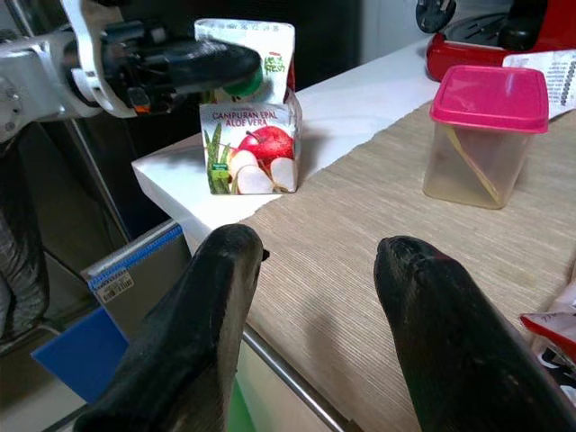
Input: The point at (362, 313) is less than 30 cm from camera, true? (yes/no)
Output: Yes
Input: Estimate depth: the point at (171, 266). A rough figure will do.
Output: Approx. 41 cm
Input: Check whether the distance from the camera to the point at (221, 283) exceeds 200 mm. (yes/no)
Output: No
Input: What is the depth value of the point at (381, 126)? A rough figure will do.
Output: Approx. 35 cm
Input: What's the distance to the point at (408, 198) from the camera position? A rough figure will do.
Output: Approx. 25 cm
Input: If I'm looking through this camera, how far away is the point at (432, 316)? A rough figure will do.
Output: Approx. 7 cm
